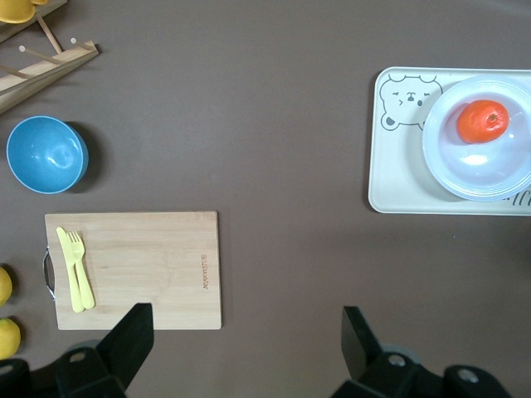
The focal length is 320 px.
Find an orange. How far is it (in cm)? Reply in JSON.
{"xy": [484, 120], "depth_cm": 53.6}
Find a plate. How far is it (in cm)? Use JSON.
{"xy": [489, 172], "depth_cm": 60.5}
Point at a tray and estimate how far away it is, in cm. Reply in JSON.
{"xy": [402, 186], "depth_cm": 60.8}
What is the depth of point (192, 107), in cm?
59.3
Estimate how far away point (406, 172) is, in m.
0.605
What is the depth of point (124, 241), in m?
0.617
